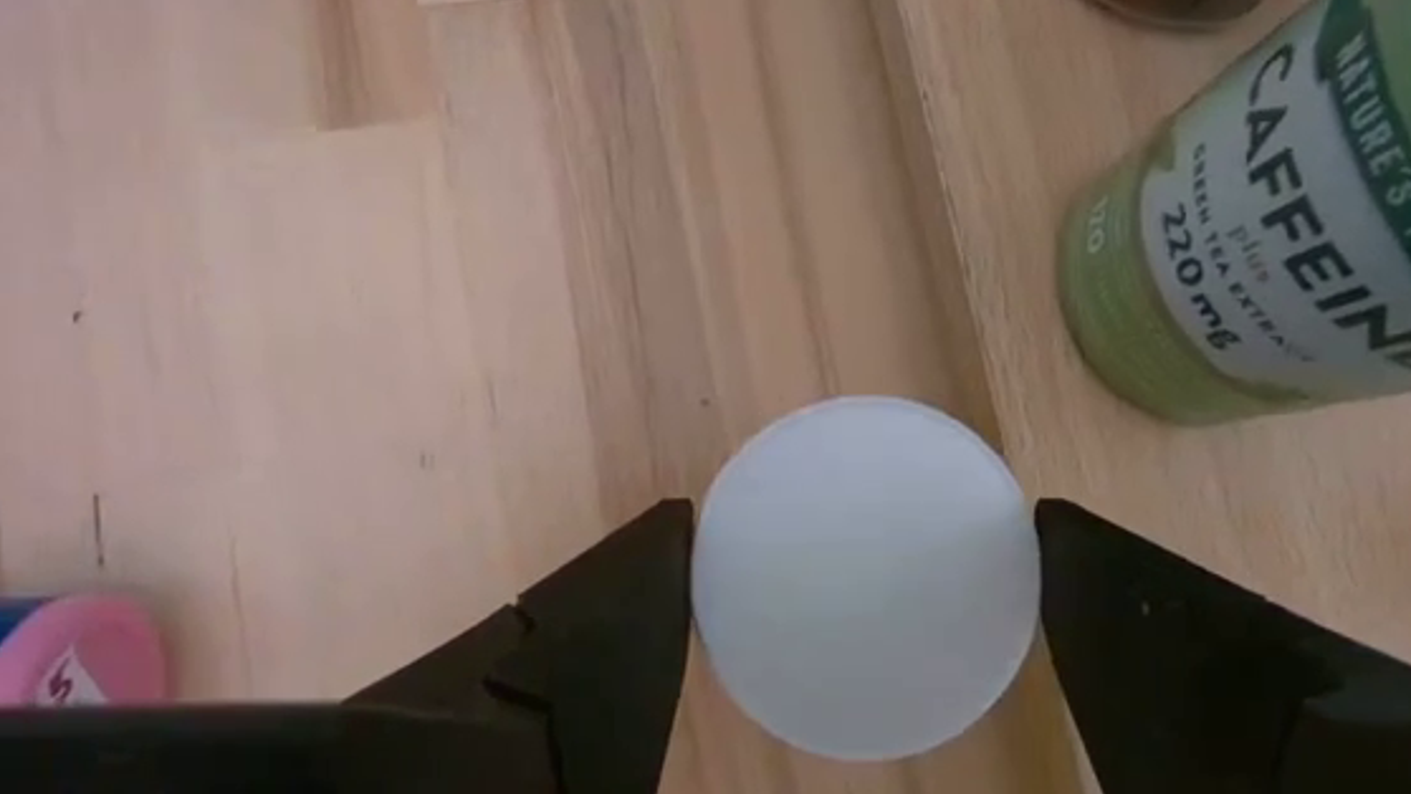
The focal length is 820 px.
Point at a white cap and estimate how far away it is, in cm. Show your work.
Position in the image: (866, 572)
Opposite edges: (866, 395), (866, 759)
Apparent span = 759 - 395 = 364 px
True span ~ 4.4 cm
Distance from the camera = focal length * true span / apparent span = 820 * 4.4 / 364 = 9.9 cm
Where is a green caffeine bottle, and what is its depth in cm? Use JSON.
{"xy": [1359, 183], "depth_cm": 7.8}
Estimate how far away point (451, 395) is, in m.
0.163
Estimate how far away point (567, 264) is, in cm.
17.0
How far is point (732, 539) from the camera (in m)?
0.101
